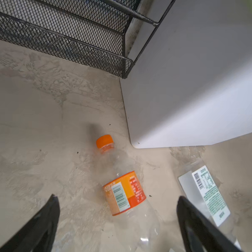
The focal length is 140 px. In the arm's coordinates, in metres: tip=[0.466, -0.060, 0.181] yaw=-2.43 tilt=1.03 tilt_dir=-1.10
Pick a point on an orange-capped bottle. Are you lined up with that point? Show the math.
Orange-capped bottle: pixel (127, 187)
Spot straight below the gripper: (79, 206)
Gap right in the image: about 0.057 m
Gap up in the image: about 0.021 m
Image right, in the arm's axes = (cos(yaw), sin(yaw)) = (cos(-2.43), sin(-2.43)) = (-0.757, -0.653)
Image up, in the arm's axes = (-sin(yaw), cos(yaw)) = (0.653, -0.757)
Move = gap right * image right + gap up * image up = 0.057 * (-0.757, -0.653) + 0.021 * (0.653, -0.757) = (-0.029, -0.053) m
New position = tip + move = (0.466, -0.060) + (-0.029, -0.053) = (0.437, -0.113) m
Distance to move = sqrt((-0.029)^2 + (-0.053)^2) = 0.060 m
Lined up (within 0.02 m)? 0.060 >= 0.02, so no
